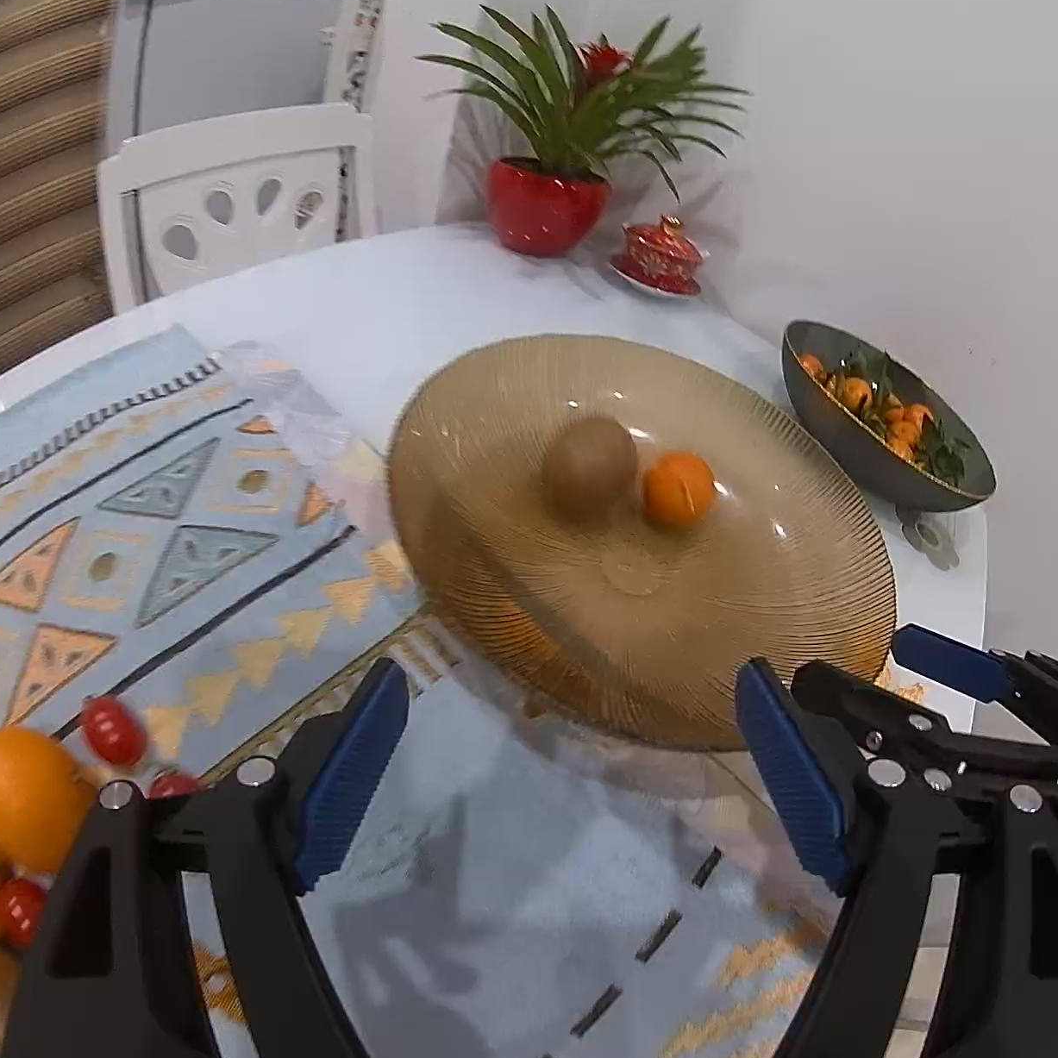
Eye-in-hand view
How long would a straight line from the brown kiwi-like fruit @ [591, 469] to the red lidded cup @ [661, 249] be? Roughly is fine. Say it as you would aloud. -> Thirty-nine centimetres.
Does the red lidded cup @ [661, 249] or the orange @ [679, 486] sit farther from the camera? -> The red lidded cup.
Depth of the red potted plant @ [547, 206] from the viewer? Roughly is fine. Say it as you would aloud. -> Fifty-four centimetres.
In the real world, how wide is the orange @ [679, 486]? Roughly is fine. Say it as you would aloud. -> Four centimetres.
